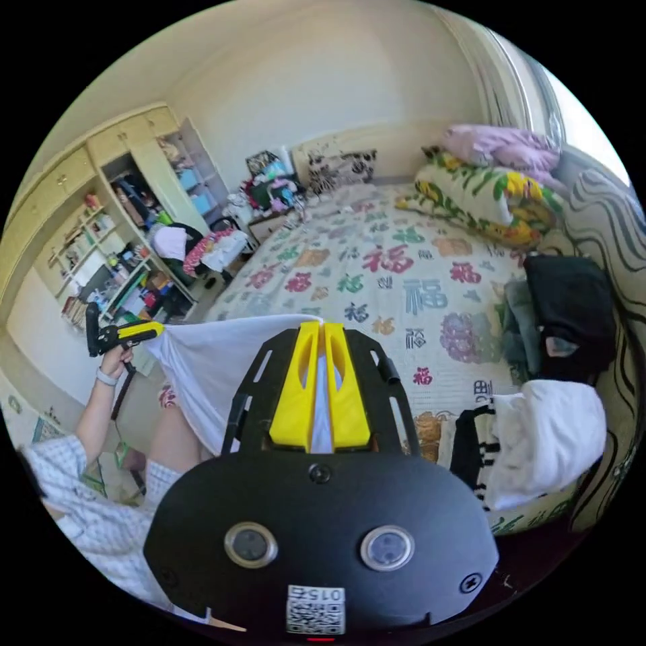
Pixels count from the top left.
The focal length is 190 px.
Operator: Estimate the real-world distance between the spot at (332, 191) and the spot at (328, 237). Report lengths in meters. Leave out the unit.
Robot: 0.738
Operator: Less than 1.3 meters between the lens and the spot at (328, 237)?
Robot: Yes.
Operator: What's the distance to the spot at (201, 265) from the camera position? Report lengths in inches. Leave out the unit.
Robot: 52.4
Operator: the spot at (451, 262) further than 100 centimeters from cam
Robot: No.
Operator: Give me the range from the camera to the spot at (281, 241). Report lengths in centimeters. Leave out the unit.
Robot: 123.6
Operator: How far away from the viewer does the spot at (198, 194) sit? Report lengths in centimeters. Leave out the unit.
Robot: 195.0
